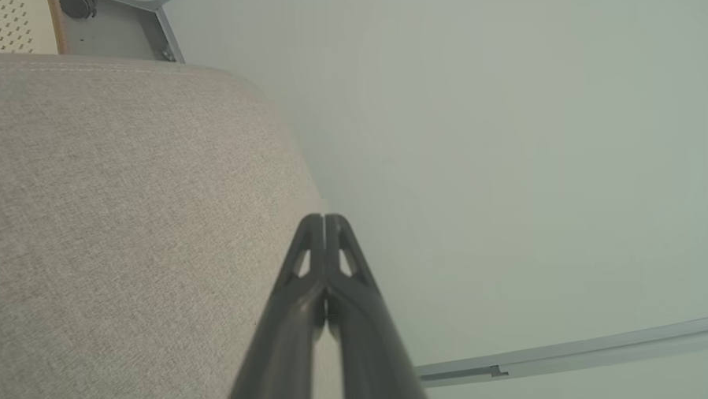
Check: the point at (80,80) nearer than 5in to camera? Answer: No
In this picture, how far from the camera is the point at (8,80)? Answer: I'd say 7.8in.
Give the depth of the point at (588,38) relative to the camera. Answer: Approximately 25.2in.
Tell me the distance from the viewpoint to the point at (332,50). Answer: I'd say 28.7in.
